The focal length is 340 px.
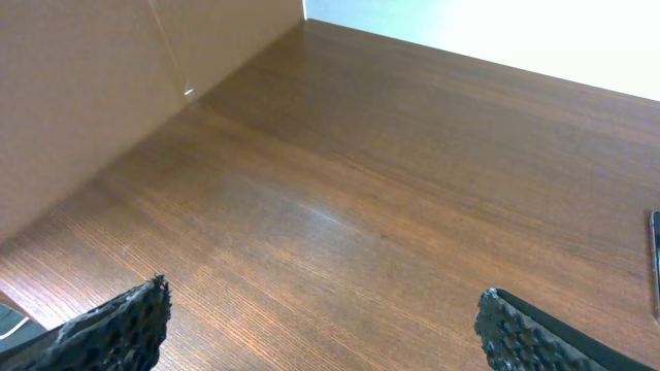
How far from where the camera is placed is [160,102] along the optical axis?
1.886 feet

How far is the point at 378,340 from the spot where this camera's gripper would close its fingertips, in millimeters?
297

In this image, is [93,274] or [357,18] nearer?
[93,274]

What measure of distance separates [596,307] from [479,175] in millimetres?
214

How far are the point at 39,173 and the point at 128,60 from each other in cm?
20.3

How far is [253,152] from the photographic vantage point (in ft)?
1.782

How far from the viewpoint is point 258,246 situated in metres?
0.431

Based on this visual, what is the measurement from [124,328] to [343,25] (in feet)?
2.846

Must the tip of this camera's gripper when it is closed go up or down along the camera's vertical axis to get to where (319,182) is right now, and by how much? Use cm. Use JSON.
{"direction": "up", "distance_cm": 3.8}

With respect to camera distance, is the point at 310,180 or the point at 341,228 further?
the point at 310,180

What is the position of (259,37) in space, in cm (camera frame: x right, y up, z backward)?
(-15.7, 32.7, -73.5)

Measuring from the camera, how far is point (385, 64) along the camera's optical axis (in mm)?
706

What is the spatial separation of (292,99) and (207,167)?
0.692ft

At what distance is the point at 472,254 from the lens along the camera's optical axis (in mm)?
419

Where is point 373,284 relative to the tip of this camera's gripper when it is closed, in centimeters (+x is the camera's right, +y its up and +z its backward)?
(5.2, -8.3, -30.1)

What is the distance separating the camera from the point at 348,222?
0.453 meters

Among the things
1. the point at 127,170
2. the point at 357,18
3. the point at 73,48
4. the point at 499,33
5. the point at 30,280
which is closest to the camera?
the point at 30,280

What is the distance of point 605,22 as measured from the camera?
0.577 m

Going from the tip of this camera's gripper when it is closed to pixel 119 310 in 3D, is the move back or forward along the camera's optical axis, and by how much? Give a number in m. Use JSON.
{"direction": "back", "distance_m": 0.020}

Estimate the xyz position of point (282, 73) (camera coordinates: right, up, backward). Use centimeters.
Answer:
(-10.1, 23.2, -69.2)

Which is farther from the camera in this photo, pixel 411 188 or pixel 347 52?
pixel 347 52

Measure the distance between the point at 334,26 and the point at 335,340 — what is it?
2.397 ft

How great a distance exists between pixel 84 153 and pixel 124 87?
0.380ft

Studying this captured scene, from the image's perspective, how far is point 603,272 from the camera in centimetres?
40.0

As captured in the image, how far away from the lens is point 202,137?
1.862 feet

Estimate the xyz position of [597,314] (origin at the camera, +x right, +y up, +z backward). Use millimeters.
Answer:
(296, -143, -368)

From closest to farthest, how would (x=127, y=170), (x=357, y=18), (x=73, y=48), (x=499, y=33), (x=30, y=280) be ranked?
(x=30, y=280), (x=73, y=48), (x=127, y=170), (x=499, y=33), (x=357, y=18)
